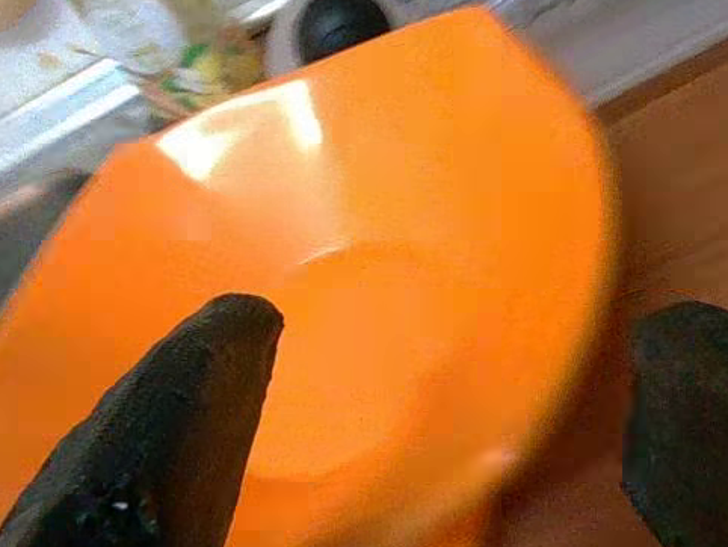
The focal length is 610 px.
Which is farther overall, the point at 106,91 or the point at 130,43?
the point at 106,91

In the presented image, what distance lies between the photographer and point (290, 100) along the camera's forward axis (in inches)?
8.97

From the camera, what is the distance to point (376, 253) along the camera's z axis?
0.750ft

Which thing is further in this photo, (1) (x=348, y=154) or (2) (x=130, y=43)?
(2) (x=130, y=43)

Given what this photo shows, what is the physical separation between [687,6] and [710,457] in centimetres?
24.6

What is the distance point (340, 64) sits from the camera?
0.218 meters

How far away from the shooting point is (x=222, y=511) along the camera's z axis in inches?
3.21

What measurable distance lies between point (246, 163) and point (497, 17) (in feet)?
0.360

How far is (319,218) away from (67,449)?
0.179 meters

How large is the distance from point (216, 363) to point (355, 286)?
14.6cm

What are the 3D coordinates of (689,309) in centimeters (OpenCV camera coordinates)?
(4.9, 0.5, 8.9)

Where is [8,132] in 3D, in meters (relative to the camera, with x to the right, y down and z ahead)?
(-0.295, -0.118, 0.519)

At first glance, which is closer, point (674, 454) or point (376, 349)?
point (674, 454)

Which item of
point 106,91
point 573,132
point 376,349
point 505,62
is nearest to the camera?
point 573,132

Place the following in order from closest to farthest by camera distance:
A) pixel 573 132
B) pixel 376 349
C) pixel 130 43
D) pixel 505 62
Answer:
pixel 573 132, pixel 505 62, pixel 376 349, pixel 130 43

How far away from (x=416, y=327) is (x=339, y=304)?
0.114 feet

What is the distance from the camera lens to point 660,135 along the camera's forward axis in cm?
22.4

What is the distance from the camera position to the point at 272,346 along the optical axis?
105mm

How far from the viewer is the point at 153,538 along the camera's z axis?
0.063m

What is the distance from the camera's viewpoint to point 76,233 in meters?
0.233

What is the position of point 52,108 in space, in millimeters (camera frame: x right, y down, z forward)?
(-255, -136, 509)

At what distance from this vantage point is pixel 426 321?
0.201m

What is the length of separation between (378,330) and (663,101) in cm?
14.9
